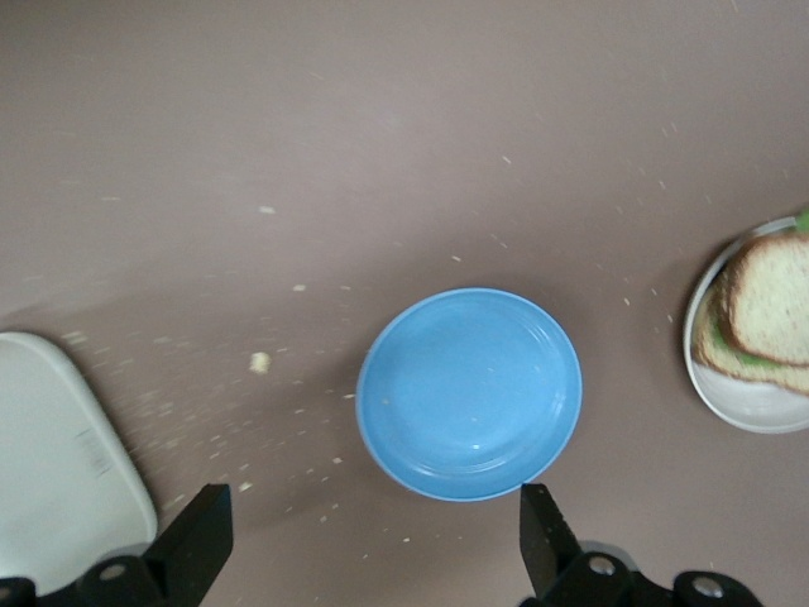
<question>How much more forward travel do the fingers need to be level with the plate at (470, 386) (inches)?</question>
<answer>11.0 inches.</answer>
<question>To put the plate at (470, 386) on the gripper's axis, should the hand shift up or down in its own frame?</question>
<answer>Down.</answer>
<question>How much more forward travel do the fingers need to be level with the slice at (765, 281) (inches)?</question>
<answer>9.3 inches.</answer>
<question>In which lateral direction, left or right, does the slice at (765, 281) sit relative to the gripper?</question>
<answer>Right.</answer>
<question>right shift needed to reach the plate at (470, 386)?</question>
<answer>Yep.</answer>
